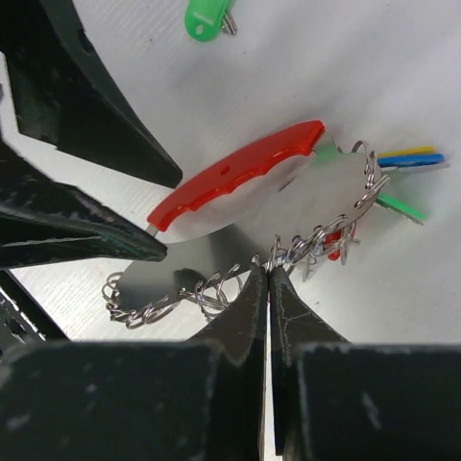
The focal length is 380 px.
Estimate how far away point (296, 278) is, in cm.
22.6
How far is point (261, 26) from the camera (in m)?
0.20
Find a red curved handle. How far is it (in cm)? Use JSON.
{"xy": [252, 160], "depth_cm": 19.7}
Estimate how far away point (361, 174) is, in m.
0.15
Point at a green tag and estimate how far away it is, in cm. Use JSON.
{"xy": [205, 14], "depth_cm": 20.7}
